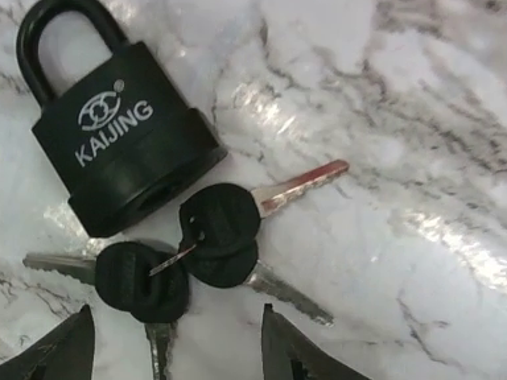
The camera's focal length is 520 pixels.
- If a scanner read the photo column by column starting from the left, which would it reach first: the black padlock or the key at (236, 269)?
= the black padlock
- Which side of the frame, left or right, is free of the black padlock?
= right
